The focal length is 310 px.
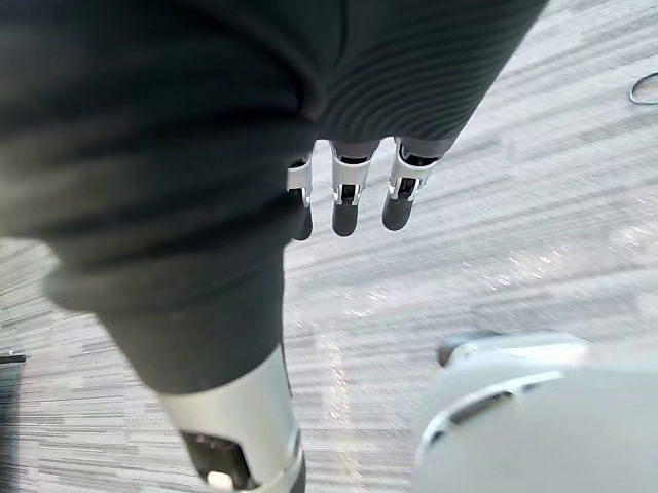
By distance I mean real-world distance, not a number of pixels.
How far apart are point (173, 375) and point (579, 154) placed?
0.65 meters

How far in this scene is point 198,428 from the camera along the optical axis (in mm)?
67

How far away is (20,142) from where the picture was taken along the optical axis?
4.2cm

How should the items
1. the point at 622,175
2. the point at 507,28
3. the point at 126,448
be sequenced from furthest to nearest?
the point at 126,448 > the point at 622,175 > the point at 507,28

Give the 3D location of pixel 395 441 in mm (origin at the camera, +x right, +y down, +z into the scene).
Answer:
(131, 324, 553)

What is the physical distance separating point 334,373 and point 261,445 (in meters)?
0.58

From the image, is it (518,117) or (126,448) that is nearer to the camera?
(518,117)

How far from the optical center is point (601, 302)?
1.502 ft

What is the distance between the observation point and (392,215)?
0.19 metres

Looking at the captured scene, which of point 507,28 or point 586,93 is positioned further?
point 586,93

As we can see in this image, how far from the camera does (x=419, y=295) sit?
56.5 centimetres

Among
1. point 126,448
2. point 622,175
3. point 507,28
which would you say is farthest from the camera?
point 126,448

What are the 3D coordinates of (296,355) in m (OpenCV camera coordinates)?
(-0.054, 0.207, 0.660)

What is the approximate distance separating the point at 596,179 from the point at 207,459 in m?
0.64

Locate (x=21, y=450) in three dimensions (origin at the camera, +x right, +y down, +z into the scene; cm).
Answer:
(-109.5, 69.7, 109.2)

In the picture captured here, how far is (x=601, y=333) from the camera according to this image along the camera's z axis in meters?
0.45

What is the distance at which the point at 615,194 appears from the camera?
469mm

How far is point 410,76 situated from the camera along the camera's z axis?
68mm

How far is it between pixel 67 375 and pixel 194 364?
1.31 m

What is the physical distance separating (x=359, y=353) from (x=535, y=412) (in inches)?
16.38

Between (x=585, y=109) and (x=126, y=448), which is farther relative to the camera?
(x=126, y=448)

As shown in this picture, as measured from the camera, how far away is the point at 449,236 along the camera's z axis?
0.56 metres
